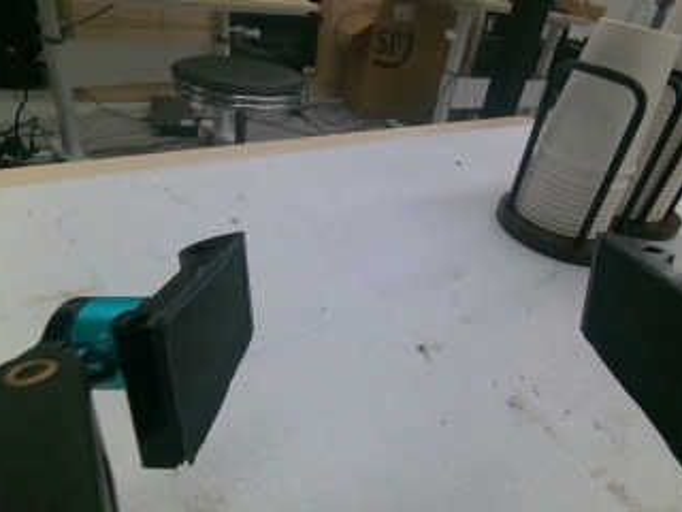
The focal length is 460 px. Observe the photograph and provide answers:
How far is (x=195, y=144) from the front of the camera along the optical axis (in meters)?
1.947

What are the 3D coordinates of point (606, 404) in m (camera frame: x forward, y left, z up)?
(0.215, -0.129, -0.072)

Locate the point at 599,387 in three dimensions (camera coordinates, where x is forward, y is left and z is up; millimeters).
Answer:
(224, -131, -66)

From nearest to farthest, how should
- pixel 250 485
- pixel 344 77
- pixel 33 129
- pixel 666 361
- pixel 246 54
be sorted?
pixel 666 361
pixel 250 485
pixel 33 129
pixel 246 54
pixel 344 77

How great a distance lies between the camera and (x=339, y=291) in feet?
0.864

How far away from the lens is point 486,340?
244 millimetres

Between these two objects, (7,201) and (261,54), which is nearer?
(7,201)

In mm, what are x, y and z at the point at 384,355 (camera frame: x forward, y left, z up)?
(224, -22, -48)

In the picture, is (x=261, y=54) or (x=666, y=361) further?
(x=261, y=54)

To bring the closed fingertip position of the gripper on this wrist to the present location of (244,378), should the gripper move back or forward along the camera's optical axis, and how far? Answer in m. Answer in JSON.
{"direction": "forward", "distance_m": 0.090}

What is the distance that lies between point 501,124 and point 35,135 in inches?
67.24

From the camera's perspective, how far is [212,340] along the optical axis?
83 millimetres

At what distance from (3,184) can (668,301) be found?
370mm

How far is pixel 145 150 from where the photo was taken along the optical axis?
6.144 ft

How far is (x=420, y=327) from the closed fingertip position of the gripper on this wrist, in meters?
0.140

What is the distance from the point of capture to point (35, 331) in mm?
209

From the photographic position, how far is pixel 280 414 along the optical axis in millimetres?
188

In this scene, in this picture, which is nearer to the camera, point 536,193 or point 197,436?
point 197,436

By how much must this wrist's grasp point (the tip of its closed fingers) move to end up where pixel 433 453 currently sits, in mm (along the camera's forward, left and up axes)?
(70, -18, -72)

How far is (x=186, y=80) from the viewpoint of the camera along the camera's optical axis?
103.2 centimetres

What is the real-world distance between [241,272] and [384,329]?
6.02 inches

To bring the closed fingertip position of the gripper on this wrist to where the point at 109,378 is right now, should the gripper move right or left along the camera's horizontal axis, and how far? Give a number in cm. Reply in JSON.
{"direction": "left", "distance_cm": 5.6}

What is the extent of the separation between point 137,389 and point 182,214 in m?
0.257

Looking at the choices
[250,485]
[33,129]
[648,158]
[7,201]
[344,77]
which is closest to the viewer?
[250,485]

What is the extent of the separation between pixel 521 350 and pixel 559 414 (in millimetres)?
41

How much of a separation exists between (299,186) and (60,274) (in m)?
0.180

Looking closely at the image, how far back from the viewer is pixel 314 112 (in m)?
2.615
